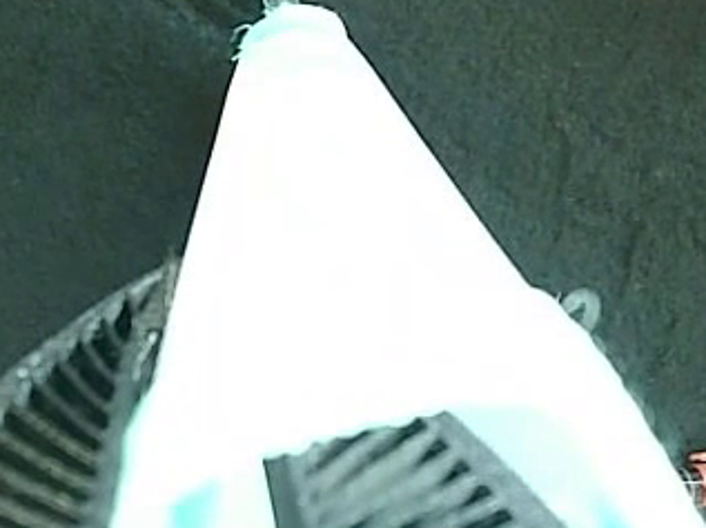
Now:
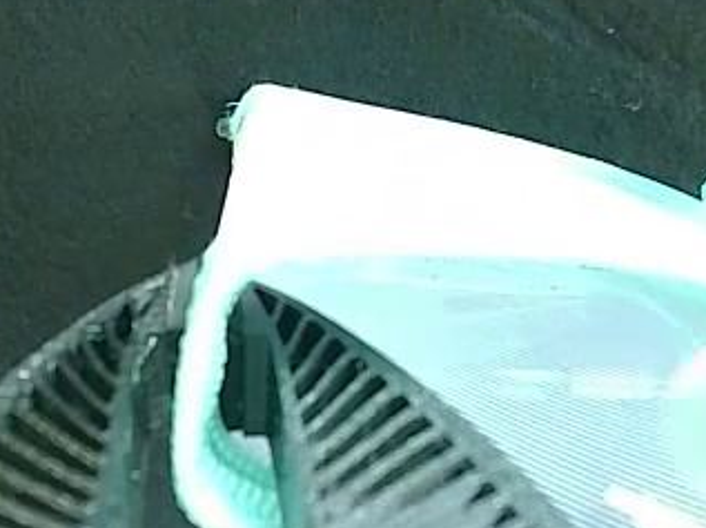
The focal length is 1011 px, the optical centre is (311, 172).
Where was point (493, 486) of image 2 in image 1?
on the gripper
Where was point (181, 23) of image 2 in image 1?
out of view
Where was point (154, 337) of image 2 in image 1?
on the gripper
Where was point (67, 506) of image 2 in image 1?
on the gripper
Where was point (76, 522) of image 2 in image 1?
on the gripper
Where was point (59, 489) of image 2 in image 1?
on the gripper
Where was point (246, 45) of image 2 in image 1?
out of view
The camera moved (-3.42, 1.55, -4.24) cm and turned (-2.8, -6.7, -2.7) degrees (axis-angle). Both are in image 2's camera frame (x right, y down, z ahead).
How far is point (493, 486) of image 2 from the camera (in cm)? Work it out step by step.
Match in image 1: it moves with the camera, so can't triangulate
Depth ≈ 9.2 cm
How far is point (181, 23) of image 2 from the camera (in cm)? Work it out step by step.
Match in image 1: out of view, so can't triangulate
Depth ≈ 30.9 cm
